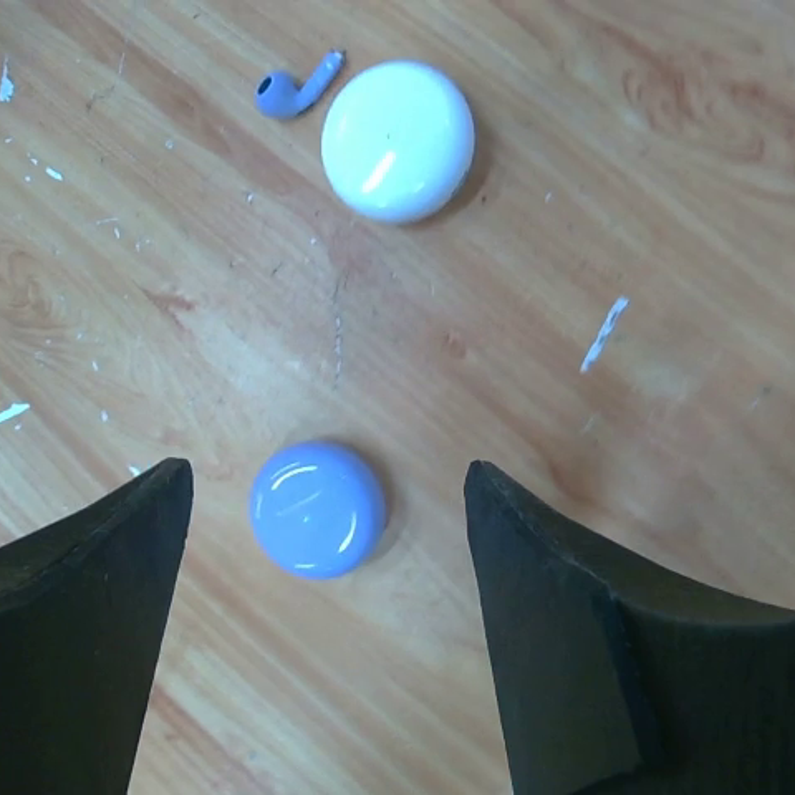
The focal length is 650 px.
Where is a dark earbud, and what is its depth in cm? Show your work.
Pixel: (280, 98)
Edge pixels: (257, 103), (334, 76)
Size in the image = √((334 - 257)² + (103 - 76)²) = 82 px
True size ≈ 2.8 cm
Distance = focal length × true size / size in the image = 650 × 2.8 / 82 = 22.2 cm
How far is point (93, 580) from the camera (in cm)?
9.4
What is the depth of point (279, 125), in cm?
23.1
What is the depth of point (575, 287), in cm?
20.9
